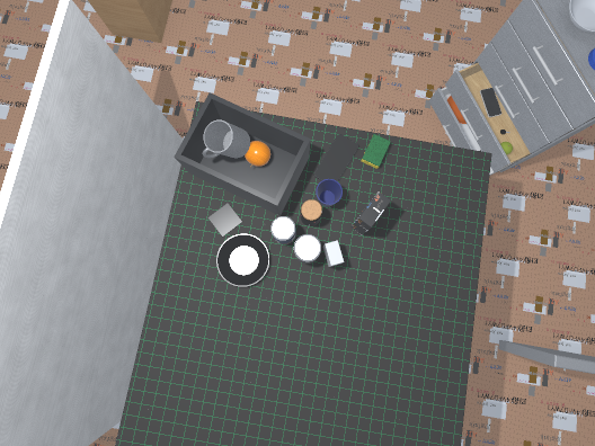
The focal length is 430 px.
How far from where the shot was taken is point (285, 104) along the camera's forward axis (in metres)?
2.260

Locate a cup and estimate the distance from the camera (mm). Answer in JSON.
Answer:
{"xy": [329, 192], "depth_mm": 1295}

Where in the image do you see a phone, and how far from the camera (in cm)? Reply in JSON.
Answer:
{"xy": [336, 159], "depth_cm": 130.5}

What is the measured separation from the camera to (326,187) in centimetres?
126.8

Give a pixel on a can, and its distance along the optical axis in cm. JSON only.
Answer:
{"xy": [283, 230], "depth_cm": 116.0}

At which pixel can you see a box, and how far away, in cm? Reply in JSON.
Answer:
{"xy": [371, 213], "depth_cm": 111.0}

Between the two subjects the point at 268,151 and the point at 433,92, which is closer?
the point at 268,151

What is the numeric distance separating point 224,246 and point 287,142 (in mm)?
346

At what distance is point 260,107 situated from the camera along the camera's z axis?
225.8 cm

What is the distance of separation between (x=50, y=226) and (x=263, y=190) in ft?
1.815

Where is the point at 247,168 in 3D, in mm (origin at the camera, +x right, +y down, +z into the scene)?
(-151, -164, 1307)

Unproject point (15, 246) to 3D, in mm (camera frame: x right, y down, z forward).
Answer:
(-575, 47, 906)

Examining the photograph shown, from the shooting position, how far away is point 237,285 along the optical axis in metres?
1.236

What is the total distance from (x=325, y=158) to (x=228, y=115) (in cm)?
31.0

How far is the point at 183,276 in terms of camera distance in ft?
4.151

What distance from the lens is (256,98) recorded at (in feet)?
7.431

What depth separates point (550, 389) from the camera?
6.736 ft

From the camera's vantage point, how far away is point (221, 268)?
1.248m

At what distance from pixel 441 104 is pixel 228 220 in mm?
1393

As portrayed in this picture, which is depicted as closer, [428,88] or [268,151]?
[268,151]
